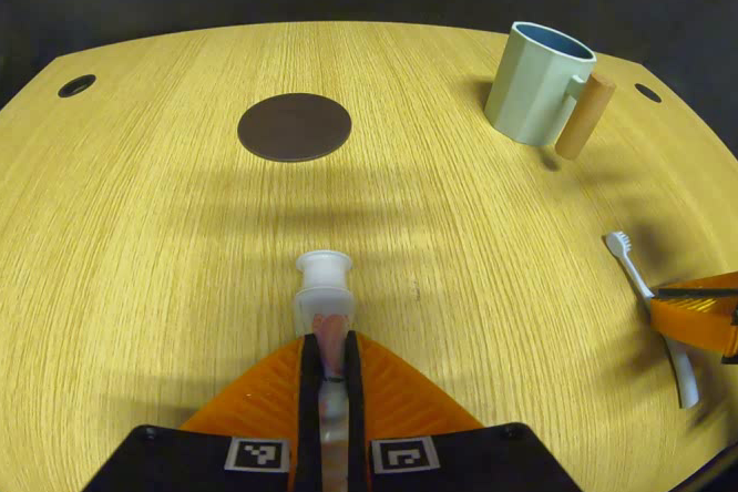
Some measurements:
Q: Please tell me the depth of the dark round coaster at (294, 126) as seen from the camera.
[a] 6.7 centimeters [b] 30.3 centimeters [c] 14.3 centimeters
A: b
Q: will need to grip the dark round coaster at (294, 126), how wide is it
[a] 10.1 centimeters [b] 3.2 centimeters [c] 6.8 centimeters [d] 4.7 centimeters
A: a
